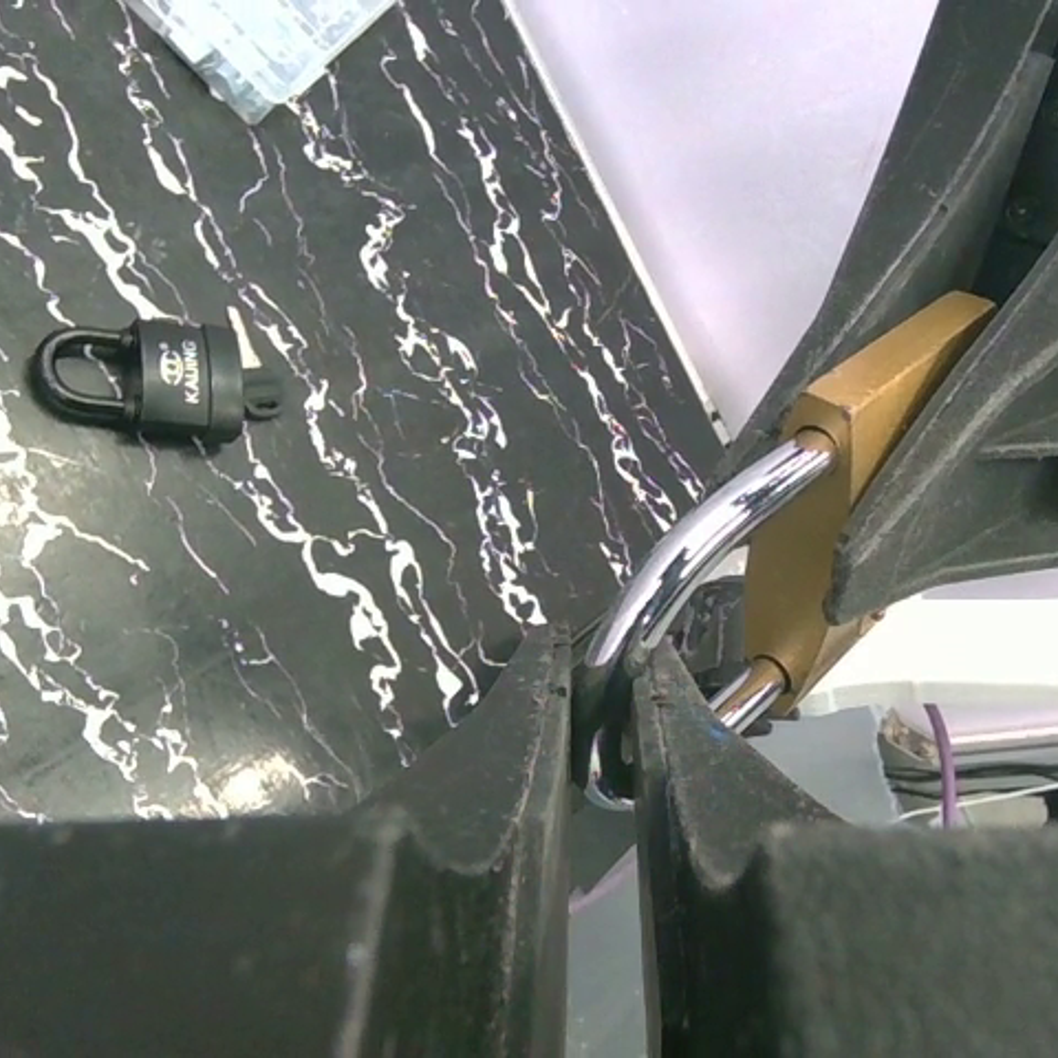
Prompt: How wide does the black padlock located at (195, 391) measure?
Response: Approximately 56 mm.

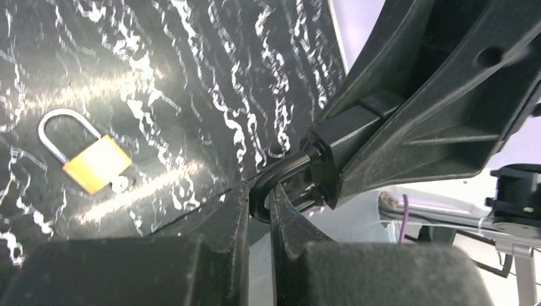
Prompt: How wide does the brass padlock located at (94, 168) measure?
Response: Approximately 64 mm.

